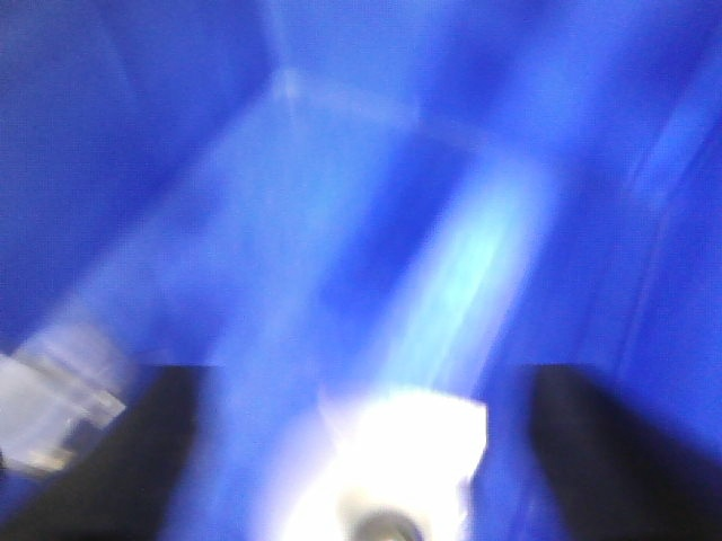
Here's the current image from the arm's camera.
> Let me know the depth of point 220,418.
~30.1cm
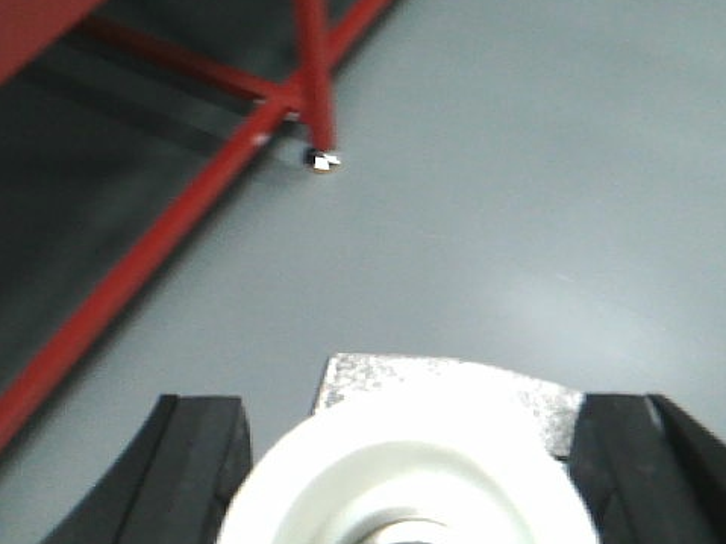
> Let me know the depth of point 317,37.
~125.4cm
